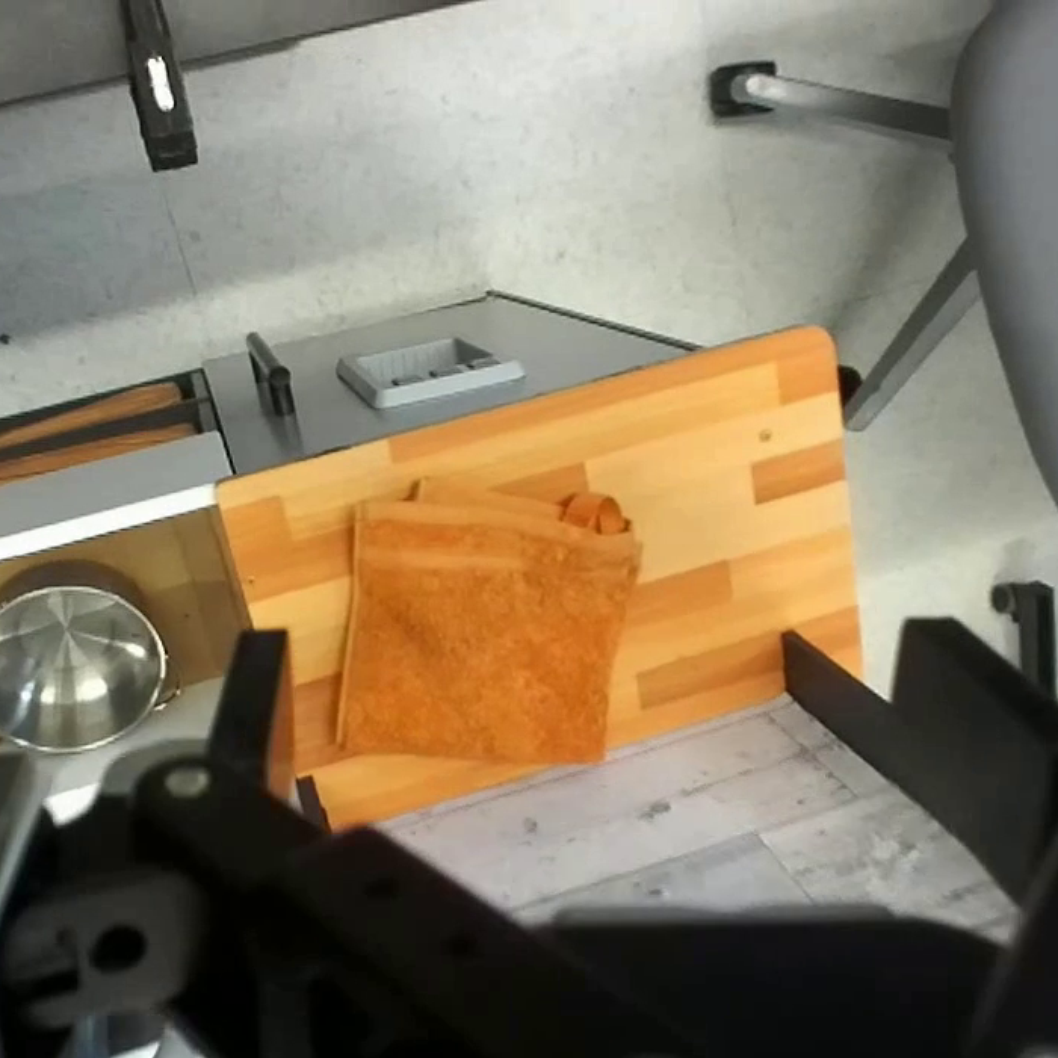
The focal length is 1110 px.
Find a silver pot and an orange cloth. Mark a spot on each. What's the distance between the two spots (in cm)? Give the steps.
Silver pot: at (62, 662), depth ≈ 72.9 cm
Orange cloth: at (493, 587), depth ≈ 68.4 cm
Difference in the image plane ≈ 28.5 cm
Depth difference = 72.9 − 68.4 = 4.5 cm
Straight-line distance = √(difference in the image plane² + depth difference²) = √(28.5² + 4.5²) = 28.9 cm
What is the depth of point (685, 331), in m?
1.30
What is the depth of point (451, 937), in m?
0.08
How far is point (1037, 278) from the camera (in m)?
0.82
